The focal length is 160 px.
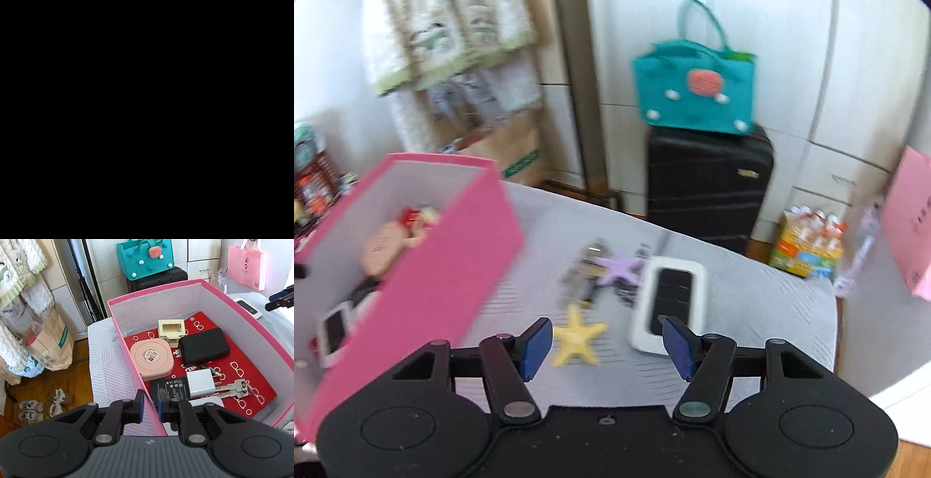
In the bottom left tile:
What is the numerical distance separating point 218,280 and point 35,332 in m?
1.424

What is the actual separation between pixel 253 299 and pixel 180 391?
432 millimetres

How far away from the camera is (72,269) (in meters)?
0.935

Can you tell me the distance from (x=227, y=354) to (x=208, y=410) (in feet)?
0.693

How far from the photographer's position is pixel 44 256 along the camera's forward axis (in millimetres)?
602

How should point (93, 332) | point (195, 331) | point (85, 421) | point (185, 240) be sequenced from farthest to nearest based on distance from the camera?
point (185, 240) → point (93, 332) → point (195, 331) → point (85, 421)

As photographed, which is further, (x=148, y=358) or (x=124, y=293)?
(x=124, y=293)

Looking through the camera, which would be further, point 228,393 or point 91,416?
point 228,393

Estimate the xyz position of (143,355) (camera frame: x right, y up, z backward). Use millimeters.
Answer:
(-7, 6, -269)

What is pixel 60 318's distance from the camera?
0.920 meters

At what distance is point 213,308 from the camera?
0.977ft

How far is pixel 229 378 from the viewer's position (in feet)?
0.792

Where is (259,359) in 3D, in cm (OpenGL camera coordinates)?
(19.2, -0.2, -22.1)

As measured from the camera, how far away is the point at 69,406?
0.951 meters

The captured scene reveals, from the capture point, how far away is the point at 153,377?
25.8cm

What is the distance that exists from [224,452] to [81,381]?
1.135 m

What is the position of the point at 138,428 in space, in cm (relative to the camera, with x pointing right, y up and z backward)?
(-1.2, -10.1, -21.6)

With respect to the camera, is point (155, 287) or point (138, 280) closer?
point (155, 287)

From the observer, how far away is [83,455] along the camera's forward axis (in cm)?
4.7

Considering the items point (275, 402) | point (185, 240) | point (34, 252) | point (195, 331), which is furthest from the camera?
point (185, 240)

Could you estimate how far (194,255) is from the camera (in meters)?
0.976

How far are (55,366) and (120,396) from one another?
0.838m

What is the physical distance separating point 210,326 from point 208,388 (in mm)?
151
